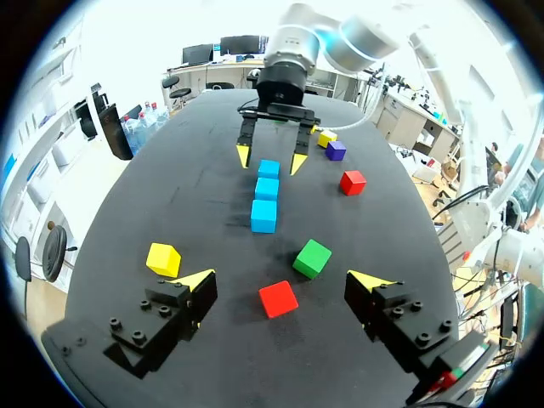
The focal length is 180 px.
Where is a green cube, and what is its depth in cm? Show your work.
Position in the image: (312, 257)
Edges: (299, 252), (324, 267)
Apparent size = sqrt((324 - 299)^2 + (267 - 252)^2) = 29 px
True size ≈ 3.2 cm
Depth = focal length * true size / apparent size = 180 * 3.2 / 29 = 19.9 cm
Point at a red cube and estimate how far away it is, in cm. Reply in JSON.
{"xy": [278, 297], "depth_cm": 15.5}
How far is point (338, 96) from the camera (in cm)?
244.9
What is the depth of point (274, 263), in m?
0.206
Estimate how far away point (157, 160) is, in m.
0.307
